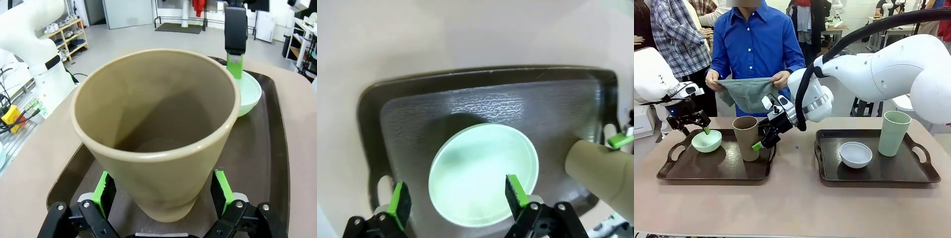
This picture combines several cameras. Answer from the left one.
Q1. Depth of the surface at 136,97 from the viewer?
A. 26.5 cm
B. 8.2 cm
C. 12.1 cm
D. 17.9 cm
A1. C

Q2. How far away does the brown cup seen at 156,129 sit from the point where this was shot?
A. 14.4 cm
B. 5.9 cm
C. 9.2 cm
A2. A

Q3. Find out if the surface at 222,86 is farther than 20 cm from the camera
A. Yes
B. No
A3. B

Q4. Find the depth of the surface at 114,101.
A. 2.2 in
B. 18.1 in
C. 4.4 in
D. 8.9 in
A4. C

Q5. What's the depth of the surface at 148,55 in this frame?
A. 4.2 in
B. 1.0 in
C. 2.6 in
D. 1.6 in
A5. A

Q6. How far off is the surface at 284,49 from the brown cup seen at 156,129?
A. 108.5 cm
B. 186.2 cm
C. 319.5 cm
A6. C

